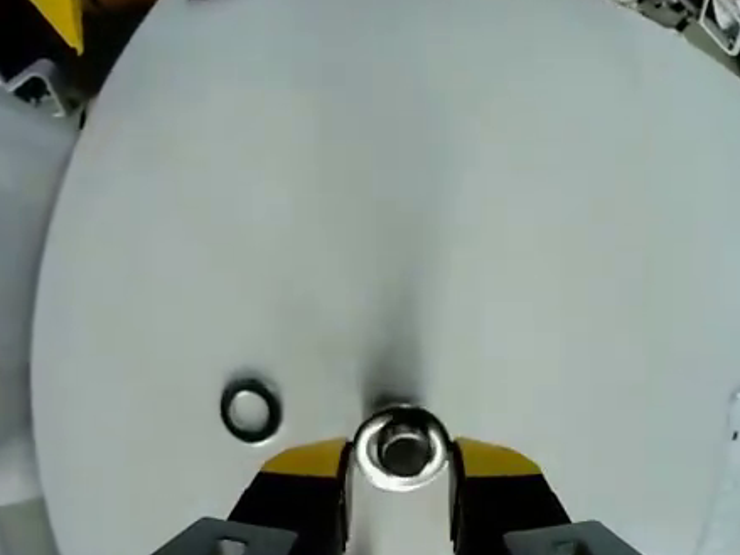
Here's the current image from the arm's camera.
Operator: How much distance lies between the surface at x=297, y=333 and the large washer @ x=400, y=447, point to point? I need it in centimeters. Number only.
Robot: 9.0
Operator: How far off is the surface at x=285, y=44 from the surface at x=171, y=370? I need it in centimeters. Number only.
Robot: 23.7
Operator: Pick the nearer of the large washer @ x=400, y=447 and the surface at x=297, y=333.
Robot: large washer @ x=400, y=447
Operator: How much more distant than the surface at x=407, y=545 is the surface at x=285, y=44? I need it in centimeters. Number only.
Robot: 6.8
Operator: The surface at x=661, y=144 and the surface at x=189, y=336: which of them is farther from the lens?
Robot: surface at x=661, y=144
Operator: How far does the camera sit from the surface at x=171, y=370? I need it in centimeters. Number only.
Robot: 17.7
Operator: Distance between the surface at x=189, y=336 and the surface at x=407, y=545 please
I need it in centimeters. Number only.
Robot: 16.8
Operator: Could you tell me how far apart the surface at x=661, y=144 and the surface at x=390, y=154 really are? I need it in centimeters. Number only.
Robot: 23.5
